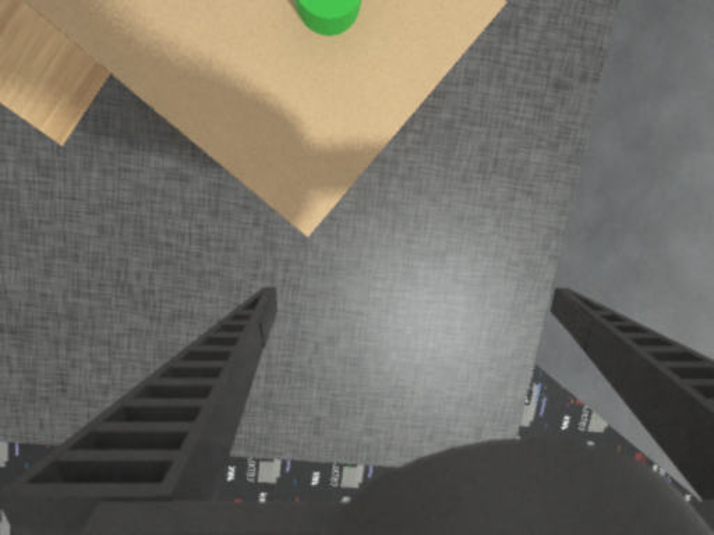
Query: I'd like the distance from the camera to the spot at (700, 218).
Result: 0.413 m
Query: Are the camera and the box at (278, 81) separated by more than 0.1 m?
Result: yes
Query: Which is closest to the camera between the spot at (619, 269) and the spot at (428, 332)?
Result: the spot at (428, 332)
Query: What's the straight distance from the spot at (306, 145) over to the spot at (14, 50)?
Result: 0.225 m
Query: Given 0.43 m, is the spot at (283, 233) nearer the camera than that?
Result: yes
Query: What's the depth to the spot at (14, 50)?
Result: 0.263 m
Query: Find the distance between the spot at (519, 280) and the camera.
Result: 0.325 m
Query: Is the spot at (306, 145) in excess of 0.09 m from the lens?
Result: yes
